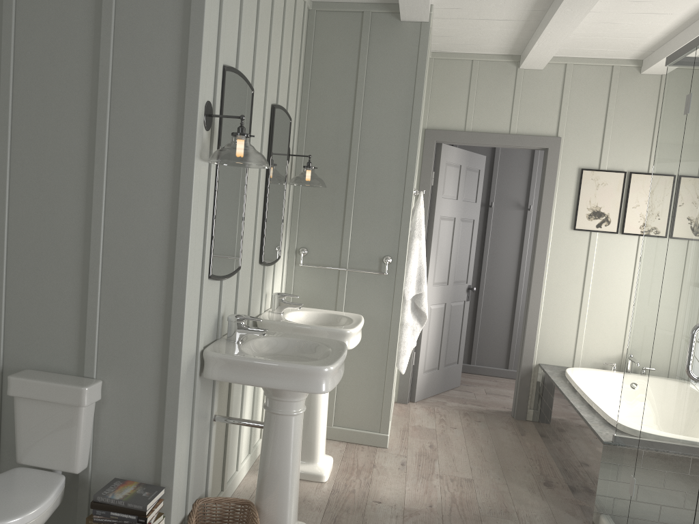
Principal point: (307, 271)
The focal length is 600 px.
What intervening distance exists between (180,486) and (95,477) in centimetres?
33

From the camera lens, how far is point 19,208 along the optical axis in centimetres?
231

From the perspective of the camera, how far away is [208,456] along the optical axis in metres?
2.69

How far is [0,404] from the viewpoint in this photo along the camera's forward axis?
94.1 inches

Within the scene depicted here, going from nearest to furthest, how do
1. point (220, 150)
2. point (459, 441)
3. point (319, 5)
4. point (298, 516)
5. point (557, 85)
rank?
point (220, 150), point (298, 516), point (319, 5), point (459, 441), point (557, 85)

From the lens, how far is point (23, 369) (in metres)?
2.37

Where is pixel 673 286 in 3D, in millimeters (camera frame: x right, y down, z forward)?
(1541, 65, 2539)

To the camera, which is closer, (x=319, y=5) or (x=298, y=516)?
(x=298, y=516)

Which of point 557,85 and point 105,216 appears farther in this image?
point 557,85

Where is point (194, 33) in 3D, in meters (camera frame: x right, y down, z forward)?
(-0.40, -0.83, 2.12)

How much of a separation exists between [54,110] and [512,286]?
4791mm

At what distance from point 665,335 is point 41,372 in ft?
8.39

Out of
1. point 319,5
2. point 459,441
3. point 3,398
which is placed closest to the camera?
point 3,398

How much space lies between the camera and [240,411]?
3155mm

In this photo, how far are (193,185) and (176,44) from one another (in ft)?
1.66

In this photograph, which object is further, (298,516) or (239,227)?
(298,516)

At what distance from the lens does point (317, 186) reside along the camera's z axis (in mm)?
3709

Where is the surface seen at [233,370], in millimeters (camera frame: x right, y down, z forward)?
(-293, 392, 2376)

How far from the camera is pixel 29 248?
2.32 metres

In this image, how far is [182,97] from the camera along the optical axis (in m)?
2.16

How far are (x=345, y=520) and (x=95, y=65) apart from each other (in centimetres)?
232

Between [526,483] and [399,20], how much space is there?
2.89m

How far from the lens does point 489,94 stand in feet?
15.1
